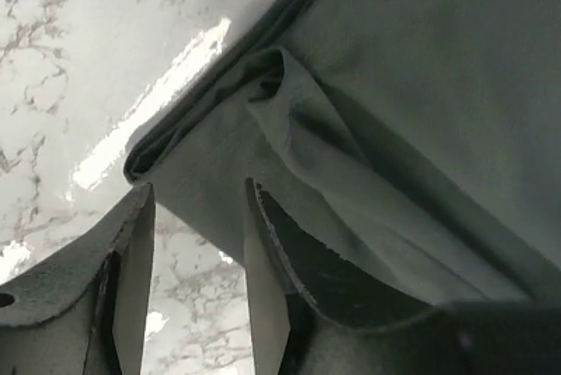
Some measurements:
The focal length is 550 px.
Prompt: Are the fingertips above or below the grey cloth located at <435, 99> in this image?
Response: below

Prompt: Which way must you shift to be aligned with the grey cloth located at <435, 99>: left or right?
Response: right

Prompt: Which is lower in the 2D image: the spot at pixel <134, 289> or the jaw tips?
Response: the spot at pixel <134, 289>

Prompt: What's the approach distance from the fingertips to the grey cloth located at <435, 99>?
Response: 71 millimeters

